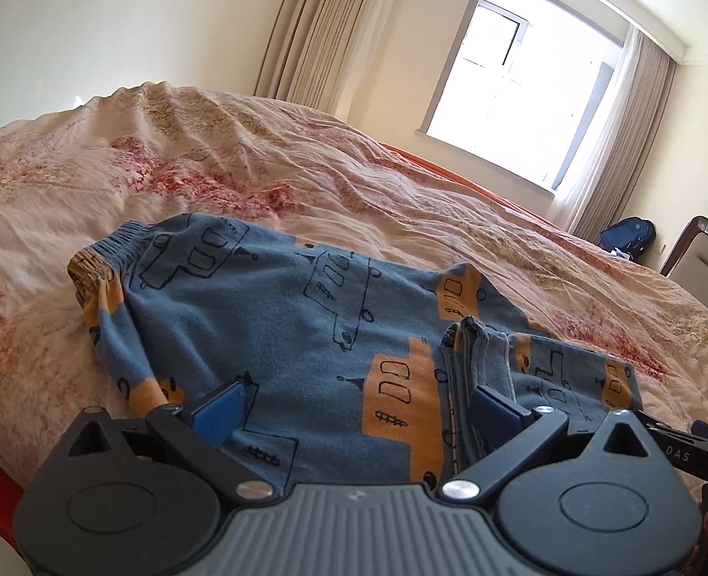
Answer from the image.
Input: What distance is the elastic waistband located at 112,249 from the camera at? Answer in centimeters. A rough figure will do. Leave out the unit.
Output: 16
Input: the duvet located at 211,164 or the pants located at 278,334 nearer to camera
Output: pants
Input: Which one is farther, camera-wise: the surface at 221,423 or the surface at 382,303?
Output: surface at 382,303
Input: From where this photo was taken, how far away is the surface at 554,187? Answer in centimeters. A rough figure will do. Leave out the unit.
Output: 293
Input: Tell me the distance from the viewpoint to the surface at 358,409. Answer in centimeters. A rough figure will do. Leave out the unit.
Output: 16
